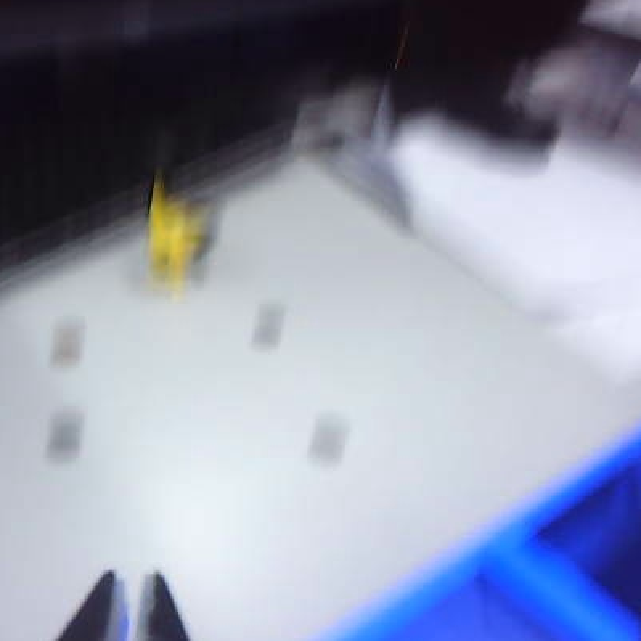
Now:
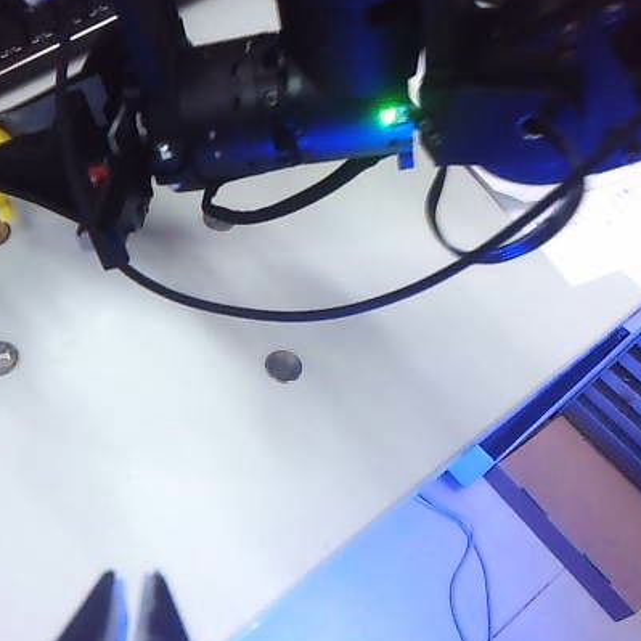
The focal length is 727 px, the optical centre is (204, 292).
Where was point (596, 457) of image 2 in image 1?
out of view
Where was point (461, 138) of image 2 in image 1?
moved
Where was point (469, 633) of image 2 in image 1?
out of view
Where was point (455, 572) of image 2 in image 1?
out of view
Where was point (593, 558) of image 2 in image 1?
out of view
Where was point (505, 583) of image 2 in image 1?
out of view
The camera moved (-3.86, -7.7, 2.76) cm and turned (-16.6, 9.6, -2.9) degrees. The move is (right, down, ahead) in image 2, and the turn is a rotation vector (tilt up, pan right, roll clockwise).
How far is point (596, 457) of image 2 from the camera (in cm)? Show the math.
In image 1: out of view, so can't triangulate
Depth by eye ≈ 112.0 cm
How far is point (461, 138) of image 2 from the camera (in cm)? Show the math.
In image 1: it moved, so can't triangulate
Depth by eye ≈ 25.8 cm
